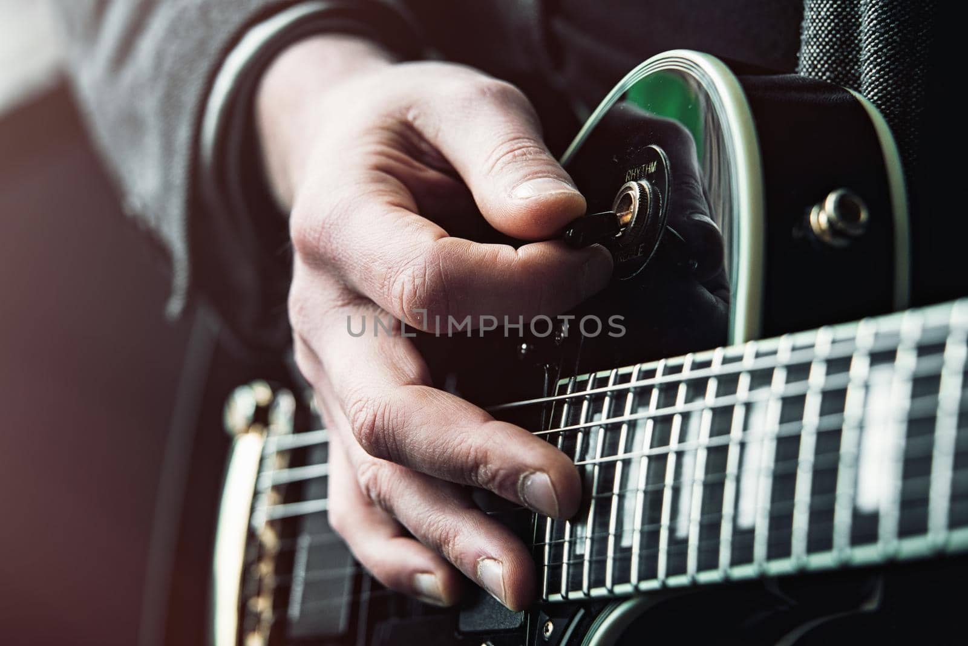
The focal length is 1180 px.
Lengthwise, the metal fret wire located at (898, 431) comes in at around 5 cm.
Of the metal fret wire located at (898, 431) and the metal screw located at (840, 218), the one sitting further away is the metal screw.
